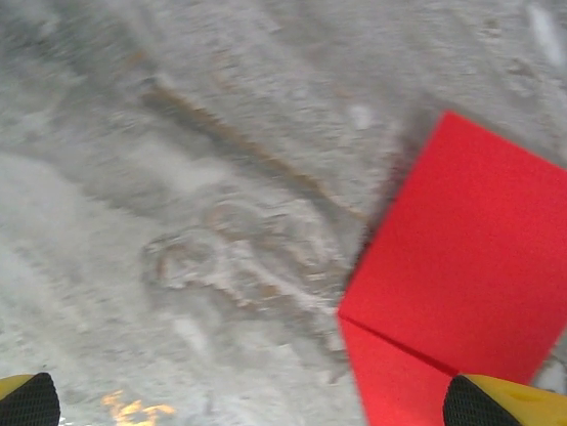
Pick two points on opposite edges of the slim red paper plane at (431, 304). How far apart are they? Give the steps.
Physical span ~ 9.4 cm
Edge pixels: (360, 264), (538, 365)
Span in pixels = sqrt((538 - 360)**2 + (365 - 264)**2) = 205 px
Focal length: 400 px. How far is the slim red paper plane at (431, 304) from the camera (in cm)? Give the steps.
Depth = focal length * physical span / span in pixels = 400 * 9.4 / 205 = 18.3 cm
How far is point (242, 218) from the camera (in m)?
0.162
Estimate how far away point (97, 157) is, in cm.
14.5
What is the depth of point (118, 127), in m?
0.146
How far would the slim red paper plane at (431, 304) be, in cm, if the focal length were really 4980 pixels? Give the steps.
Depth = focal length * physical span / span in pixels = 4980 * 9.4 / 205 = 228.4 cm
